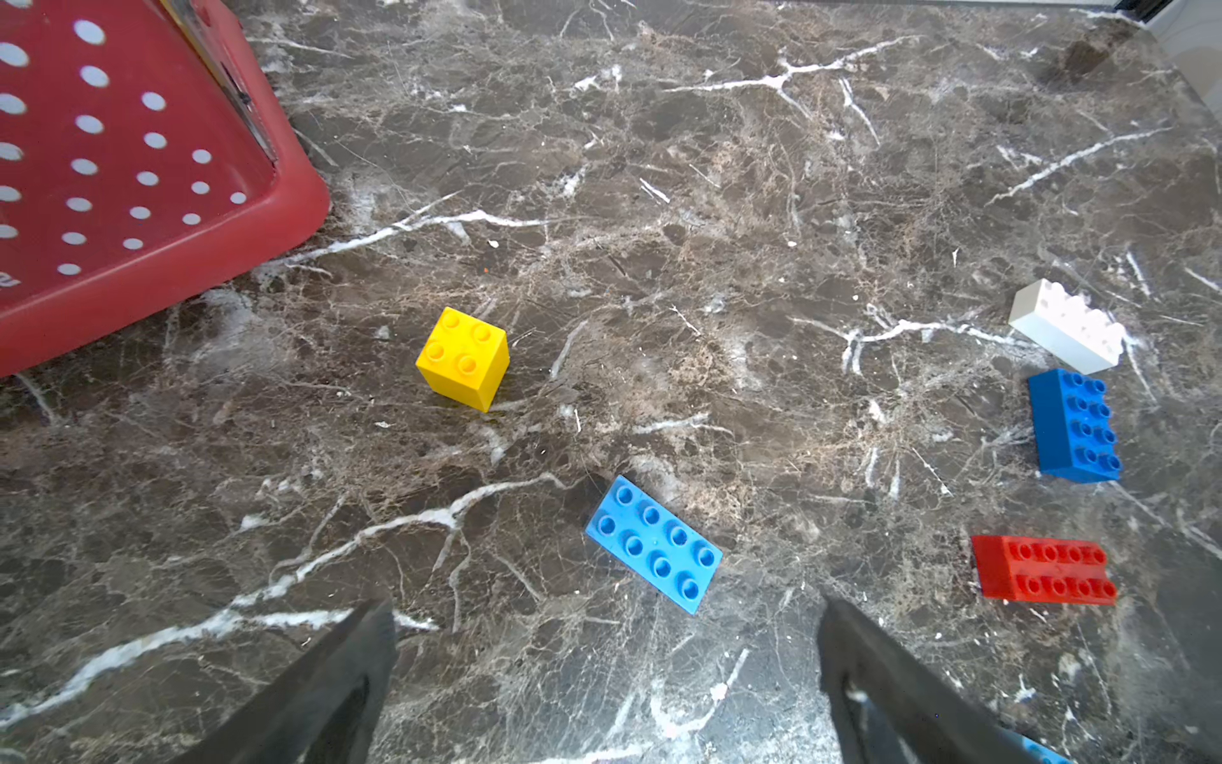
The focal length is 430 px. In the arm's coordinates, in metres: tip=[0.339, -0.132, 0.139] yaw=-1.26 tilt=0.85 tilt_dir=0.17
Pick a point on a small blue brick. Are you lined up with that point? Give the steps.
Small blue brick: pixel (638, 531)
Going straight down, the gripper lands at: (566, 589)
Error right in the picture: about 0.033 m
Error up in the picture: about 0.024 m
Picture right, in the arm's axes = (cos(yaw), sin(yaw)) = (cos(-1.26), sin(-1.26)) = (0.306, -0.952)
Picture up, in the arm's axes = (-sin(yaw), cos(yaw)) = (0.952, 0.306)
Move = error right * picture right + error up * picture up = 0.033 * (0.306, -0.952) + 0.024 * (0.952, 0.306) = (0.033, -0.024) m
New position = tip + move = (0.339, -0.132) + (0.033, -0.024) = (0.372, -0.156) m
Length of the move = sqrt(0.033^2 + (-0.024)^2) = 0.041 m
Lined up (within 0.02 m)? 0.041 >= 0.02, so no
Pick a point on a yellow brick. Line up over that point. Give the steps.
Yellow brick: pixel (464, 356)
Going straight down, the gripper lands at: (566, 589)
Error right in the picture: about -0.053 m
Error up in the picture: about 0.096 m
Picture right, in the arm's axes = (cos(yaw), sin(yaw)) = (cos(-1.26), sin(-1.26)) = (0.306, -0.952)
Picture up, in the arm's axes = (-sin(yaw), cos(yaw)) = (0.952, 0.306)
Move = error right * picture right + error up * picture up = -0.053 * (0.306, -0.952) + 0.096 * (0.952, 0.306) = (0.075, 0.080) m
New position = tip + move = (0.339, -0.132) + (0.075, 0.080) = (0.414, -0.052) m
Length of the move = sqrt(0.075^2 + 0.080^2) = 0.110 m
Lined up before the move (within 0.02 m)? 0.110 >= 0.02, so no
